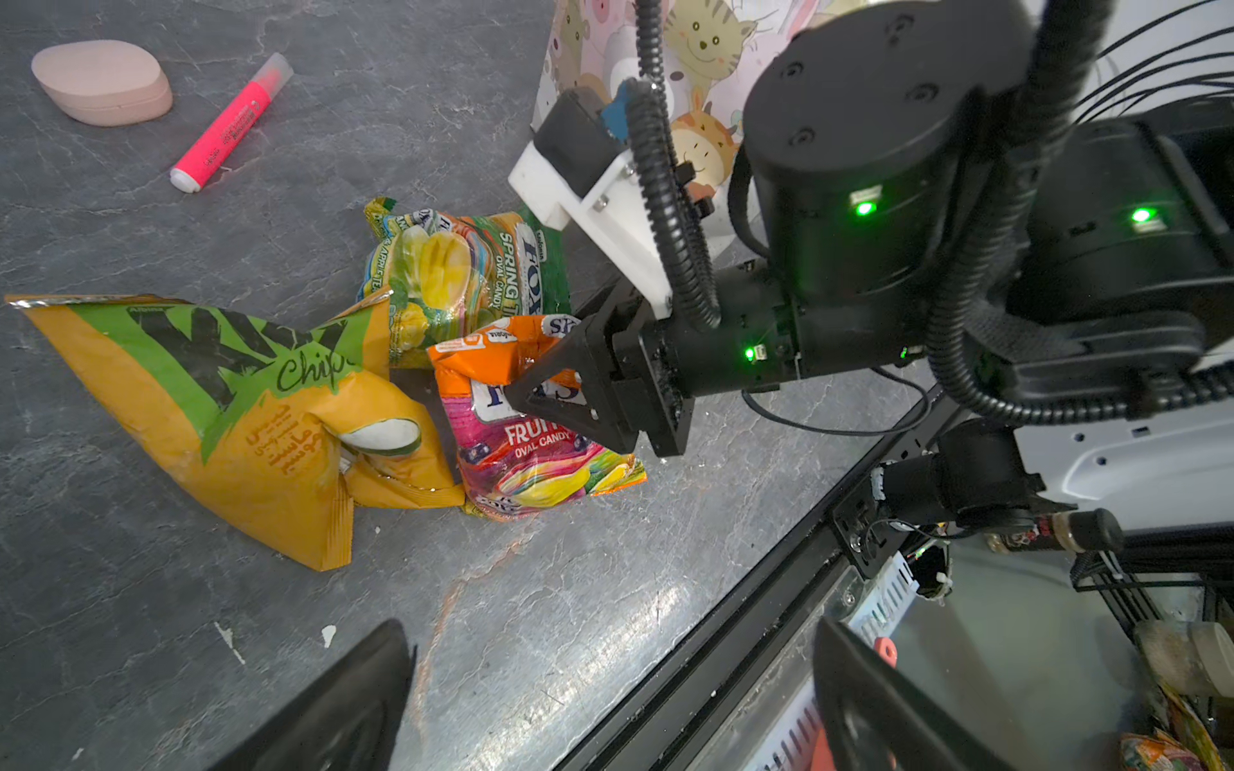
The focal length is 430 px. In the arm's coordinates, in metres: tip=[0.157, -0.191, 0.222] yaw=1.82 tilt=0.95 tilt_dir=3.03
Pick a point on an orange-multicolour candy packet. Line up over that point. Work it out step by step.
Orange-multicolour candy packet: at (535, 460)
Where the gripper would land: (465, 600)
Offset right in the picture ≈ 0.018 m
Offset up in the picture ≈ 0.069 m
Picture right, in the arm's axes = (cos(yaw), sin(yaw)) = (cos(1.82), sin(1.82)) = (-0.247, 0.969)
Picture up, in the arm's axes = (-sin(yaw), cos(yaw)) = (-0.969, -0.247)
Move = offset right × picture right + offset up × picture up = 0.018 × (-0.247, 0.969) + 0.069 × (-0.969, -0.247) = (-0.071, 0.000) m
Goal = tip + move = (0.157, -0.191) + (-0.071, 0.000) = (0.086, -0.191) m
Length of the move = √((-0.071)² + 0.000²) = 0.071 m
Already lined up (within 0.02 m)? 0.071 ≥ 0.02, so no
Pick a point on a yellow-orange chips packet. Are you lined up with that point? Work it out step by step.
Yellow-orange chips packet: at (232, 412)
Where the gripper would land: (465, 600)
Offset right in the picture ≈ -0.124 m
Offset up in the picture ≈ 0.080 m
Picture right, in the arm's axes = (cos(yaw), sin(yaw)) = (cos(1.82), sin(1.82)) = (-0.247, 0.969)
Picture up, in the arm's axes = (-sin(yaw), cos(yaw)) = (-0.969, -0.247)
Move = offset right × picture right + offset up × picture up = -0.124 × (-0.247, 0.969) + 0.080 × (-0.969, -0.247) = (-0.047, -0.140) m
Goal = tip + move = (0.157, -0.191) + (-0.047, -0.140) = (0.110, -0.331) m
Length of the move = √((-0.047)² + (-0.140)²) = 0.148 m
Lined up (within 0.02 m)? 0.148 ≥ 0.02, so no
